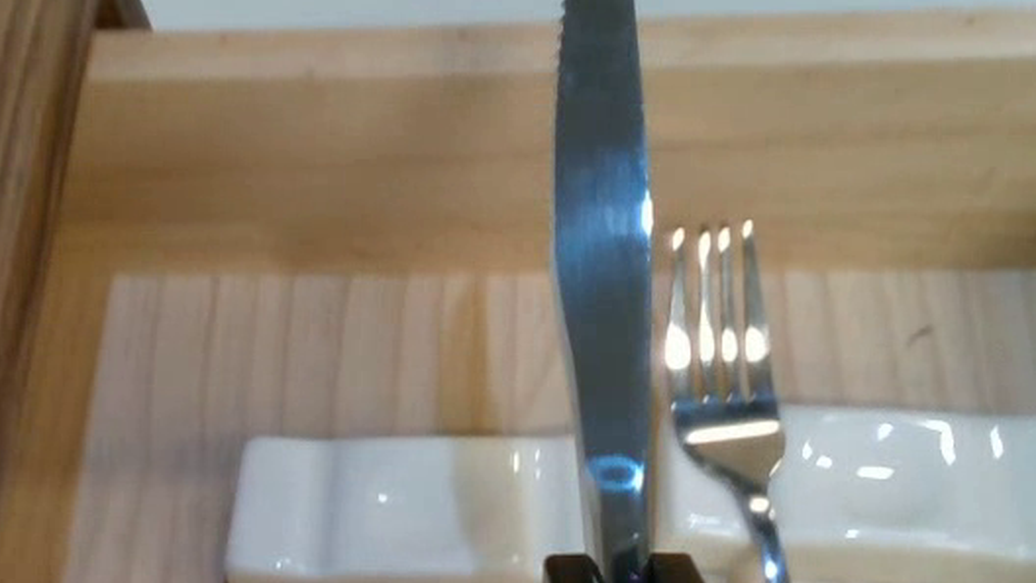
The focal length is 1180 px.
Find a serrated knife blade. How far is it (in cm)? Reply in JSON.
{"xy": [593, 181], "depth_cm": 17.4}
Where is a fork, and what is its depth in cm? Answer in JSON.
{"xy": [725, 407], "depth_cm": 30.7}
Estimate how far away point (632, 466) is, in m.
0.175
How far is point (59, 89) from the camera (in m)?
0.267
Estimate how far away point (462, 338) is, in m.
0.356
